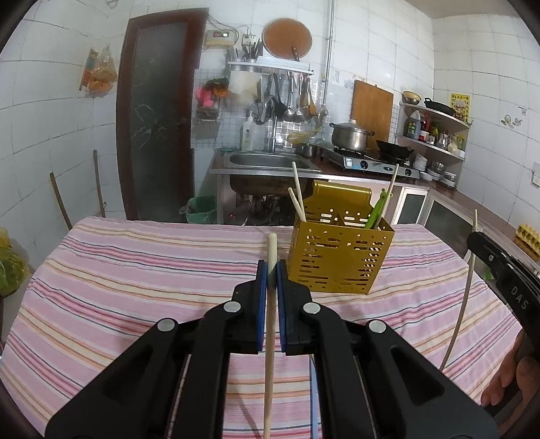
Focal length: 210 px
[INFO] distance camera to the single green plastic utensil near column 378, row 209: 33.5 cm
[INFO] the surface at column 214, row 77 z-depth: 119.8 cm
[INFO] the surface at column 378, row 222 or the surface at column 247, row 337 in front: the surface at column 247, row 337
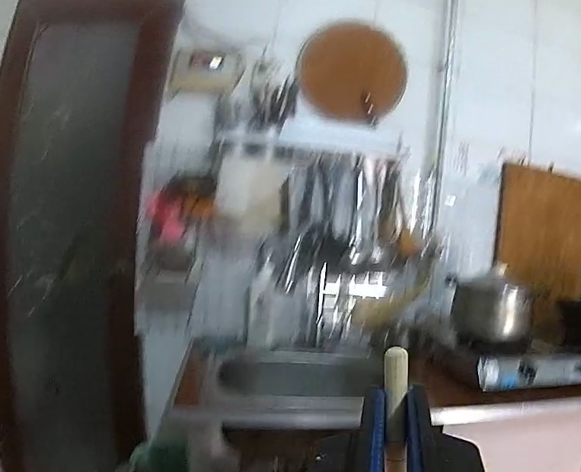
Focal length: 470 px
[INFO] distance camera to the surface at column 148, row 368: 147.7 cm
[INFO] the surface at column 157, row 429 z-depth: 148.5 cm
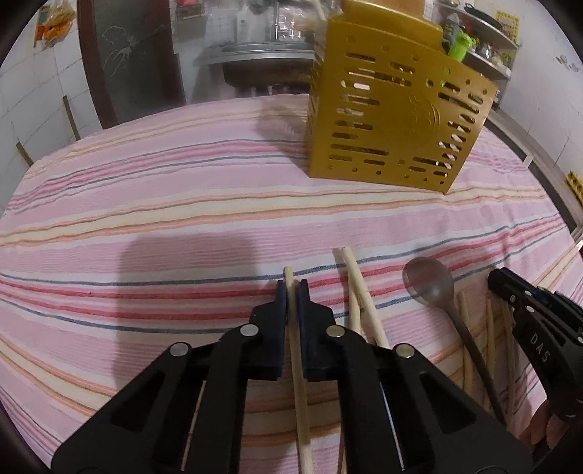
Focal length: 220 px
[INFO] distance camera to the surface at column 170, row 282: 12.2 cm
[INFO] the surface at column 319, row 310 z-depth: 9.3 cm
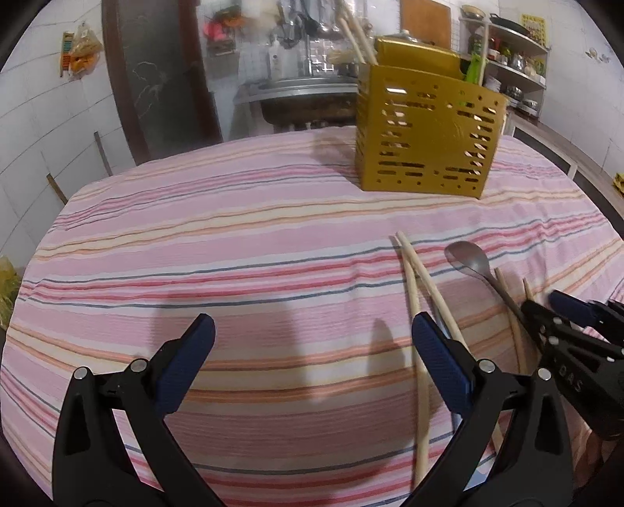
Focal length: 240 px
[INFO] distance camera to the striped tablecloth near column 273, row 241: 19.1 cm
[INFO] the surface at column 309, row 275 z-depth: 16.8 cm
